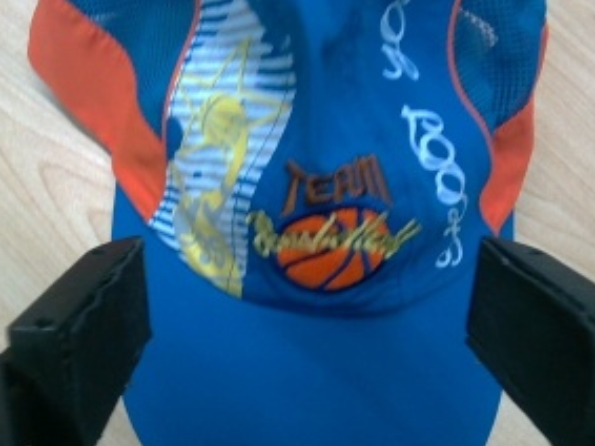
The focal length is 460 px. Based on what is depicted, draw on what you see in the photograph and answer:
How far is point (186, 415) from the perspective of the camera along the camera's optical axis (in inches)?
5.37

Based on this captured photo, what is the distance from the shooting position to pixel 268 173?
111 mm

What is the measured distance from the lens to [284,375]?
0.454 ft

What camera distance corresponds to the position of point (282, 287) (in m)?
0.130

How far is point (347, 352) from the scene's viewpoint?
14.0 centimetres

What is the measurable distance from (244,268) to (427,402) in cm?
7.0

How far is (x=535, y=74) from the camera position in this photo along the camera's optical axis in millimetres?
157

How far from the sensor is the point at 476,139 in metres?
0.139

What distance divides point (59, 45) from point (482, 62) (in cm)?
14.5

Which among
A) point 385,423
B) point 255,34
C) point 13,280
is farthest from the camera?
point 13,280

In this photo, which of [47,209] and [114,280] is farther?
[47,209]

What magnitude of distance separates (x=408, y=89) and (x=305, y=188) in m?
0.049

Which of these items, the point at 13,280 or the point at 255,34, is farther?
the point at 13,280

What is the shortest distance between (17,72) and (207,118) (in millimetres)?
119

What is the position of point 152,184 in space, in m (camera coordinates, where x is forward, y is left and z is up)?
(0.153, 0.049, 0.013)

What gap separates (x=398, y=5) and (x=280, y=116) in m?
0.052

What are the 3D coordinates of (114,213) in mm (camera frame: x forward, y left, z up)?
(166, 68, 4)

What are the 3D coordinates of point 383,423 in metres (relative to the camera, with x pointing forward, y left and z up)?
(0.139, -0.026, -0.061)

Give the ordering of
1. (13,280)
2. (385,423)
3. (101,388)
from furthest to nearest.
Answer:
(13,280) → (385,423) → (101,388)

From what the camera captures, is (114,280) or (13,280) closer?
(114,280)

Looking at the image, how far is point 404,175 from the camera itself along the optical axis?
118 millimetres

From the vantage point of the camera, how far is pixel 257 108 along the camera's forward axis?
0.372 feet

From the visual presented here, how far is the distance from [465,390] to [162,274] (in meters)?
0.102
